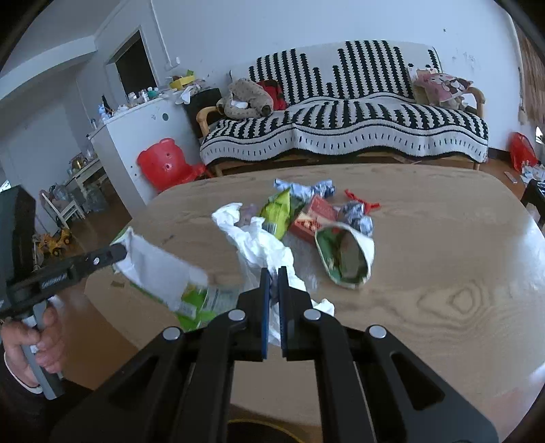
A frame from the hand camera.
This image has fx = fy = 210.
Tell me which of the point at (136,136) and the green wrapper at (278,211) sits nearer to the lens.
green wrapper
Out of the open green-lined bag at (344,255) and the crumpled white tissue at (259,242), which one is the farther away?
open green-lined bag
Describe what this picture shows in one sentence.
A black gripper reaches over a light wooden table with a pile of crumpled wrappers and packaging on it, while another gripper held by a hand is at the left and a couch with a striped cover stands in the background.
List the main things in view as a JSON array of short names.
["wooden table", "crumpled wrappers", "black grippers", "hand", "couch", "striped cover"]
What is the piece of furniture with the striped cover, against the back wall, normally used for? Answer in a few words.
Sitting or lounging on
